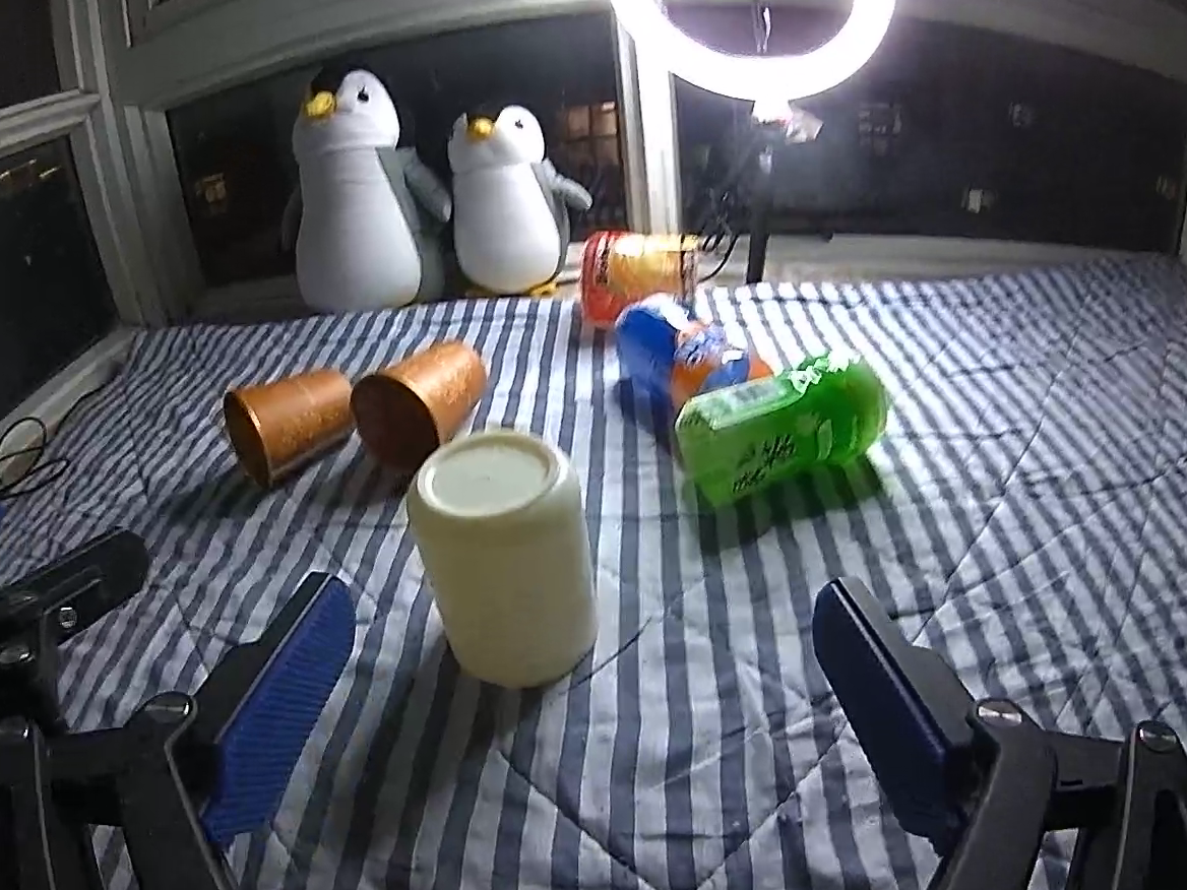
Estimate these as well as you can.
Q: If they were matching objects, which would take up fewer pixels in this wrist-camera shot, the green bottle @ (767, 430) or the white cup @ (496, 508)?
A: The green bottle.
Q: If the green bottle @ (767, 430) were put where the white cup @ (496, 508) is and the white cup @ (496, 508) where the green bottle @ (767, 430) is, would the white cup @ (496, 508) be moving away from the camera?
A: Yes.
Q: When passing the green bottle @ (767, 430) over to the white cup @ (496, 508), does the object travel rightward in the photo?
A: No.
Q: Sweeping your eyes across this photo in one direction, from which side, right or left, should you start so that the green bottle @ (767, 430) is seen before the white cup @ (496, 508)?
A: Right.
